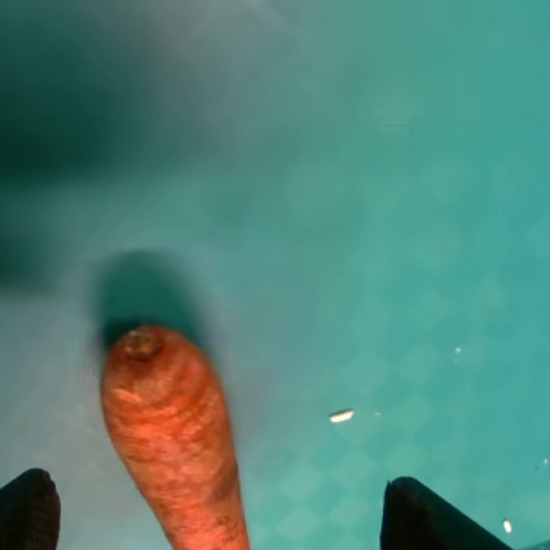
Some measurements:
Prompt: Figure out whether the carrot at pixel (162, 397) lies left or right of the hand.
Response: left

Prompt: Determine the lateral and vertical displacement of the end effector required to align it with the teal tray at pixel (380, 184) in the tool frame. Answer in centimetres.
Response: 3.9 cm to the right; 4.0 cm up

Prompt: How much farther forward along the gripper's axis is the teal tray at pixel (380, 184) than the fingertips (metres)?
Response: 0.062 m

